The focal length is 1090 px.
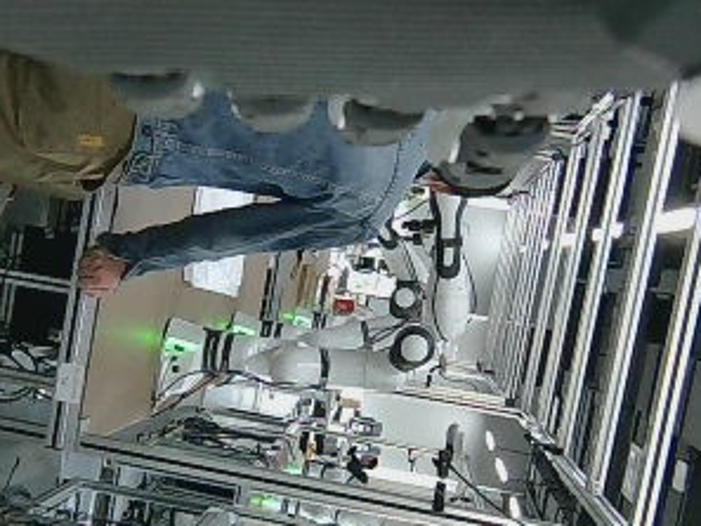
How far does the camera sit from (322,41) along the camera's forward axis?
0.357 ft

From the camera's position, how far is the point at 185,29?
4.30 inches

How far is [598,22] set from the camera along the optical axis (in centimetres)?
9.9

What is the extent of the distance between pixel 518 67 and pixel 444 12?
0.035ft

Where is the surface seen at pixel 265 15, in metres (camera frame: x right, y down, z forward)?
(-0.008, -0.023, 0.105)

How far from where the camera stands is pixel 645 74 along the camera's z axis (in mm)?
107

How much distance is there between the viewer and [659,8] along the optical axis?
0.09 metres

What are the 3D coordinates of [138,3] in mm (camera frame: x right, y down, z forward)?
(-20, -25, 106)

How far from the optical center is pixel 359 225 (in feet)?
6.37

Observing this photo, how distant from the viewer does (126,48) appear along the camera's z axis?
115mm

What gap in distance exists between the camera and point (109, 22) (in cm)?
11.0

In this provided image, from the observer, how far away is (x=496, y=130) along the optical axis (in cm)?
18.4

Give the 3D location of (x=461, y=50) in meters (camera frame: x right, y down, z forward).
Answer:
(0.011, -0.021, 0.110)
